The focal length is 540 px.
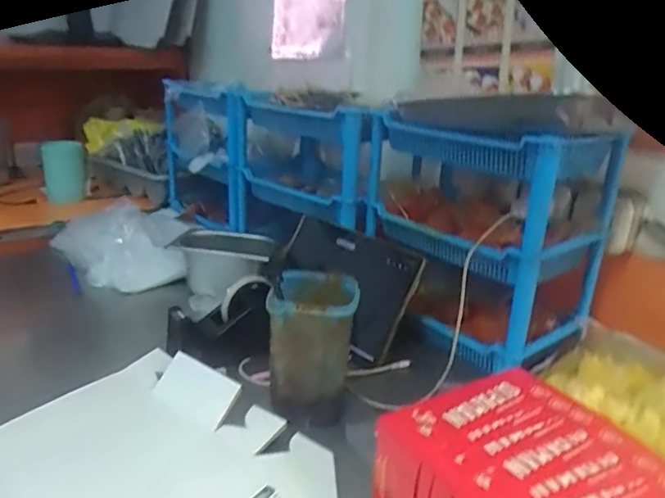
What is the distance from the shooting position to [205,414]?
22.89 inches

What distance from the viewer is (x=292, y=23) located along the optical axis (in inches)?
41.93

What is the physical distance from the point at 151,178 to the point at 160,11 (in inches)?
16.92

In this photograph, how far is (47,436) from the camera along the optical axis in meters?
0.57

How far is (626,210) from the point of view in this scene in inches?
28.02

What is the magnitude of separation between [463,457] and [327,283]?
27.0 centimetres

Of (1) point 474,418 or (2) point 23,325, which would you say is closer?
(1) point 474,418

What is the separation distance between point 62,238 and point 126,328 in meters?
0.24

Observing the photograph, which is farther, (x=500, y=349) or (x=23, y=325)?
(x=23, y=325)

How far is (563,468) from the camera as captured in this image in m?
0.40

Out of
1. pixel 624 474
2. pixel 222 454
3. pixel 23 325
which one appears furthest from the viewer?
pixel 23 325

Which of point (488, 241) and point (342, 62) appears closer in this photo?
point (488, 241)

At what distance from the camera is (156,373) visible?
64.1 cm

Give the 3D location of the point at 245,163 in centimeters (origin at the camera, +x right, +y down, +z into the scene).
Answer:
(-16.4, -16.1, 101.2)

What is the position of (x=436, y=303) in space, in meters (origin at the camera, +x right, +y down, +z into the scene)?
(0.164, 0.085, 0.843)

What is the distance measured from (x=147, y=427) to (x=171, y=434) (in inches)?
1.32

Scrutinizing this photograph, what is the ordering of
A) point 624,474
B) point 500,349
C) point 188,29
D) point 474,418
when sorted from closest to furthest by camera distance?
point 624,474 → point 474,418 → point 500,349 → point 188,29

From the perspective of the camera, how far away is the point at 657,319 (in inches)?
29.35

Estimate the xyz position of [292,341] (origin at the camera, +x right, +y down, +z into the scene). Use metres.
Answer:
(-0.042, 0.097, 0.569)

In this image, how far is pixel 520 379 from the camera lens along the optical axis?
52.1 centimetres

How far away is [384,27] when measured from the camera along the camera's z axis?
3.260 ft

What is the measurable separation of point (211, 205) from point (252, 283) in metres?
0.57

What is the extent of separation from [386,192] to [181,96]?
1.845 feet
